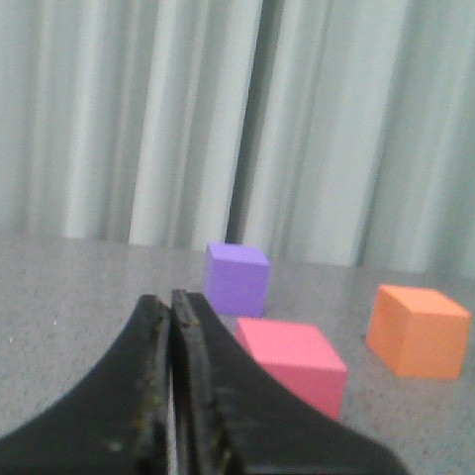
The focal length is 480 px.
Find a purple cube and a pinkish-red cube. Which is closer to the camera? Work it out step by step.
Purple cube: pixel (237, 280), depth ≈ 50.8 cm
Pinkish-red cube: pixel (294, 363), depth ≈ 30.3 cm
Compare the depths: 30.3 < 50.8
Answer: pinkish-red cube
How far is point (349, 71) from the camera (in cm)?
71.4
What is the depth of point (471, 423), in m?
0.374
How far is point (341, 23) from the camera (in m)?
0.705
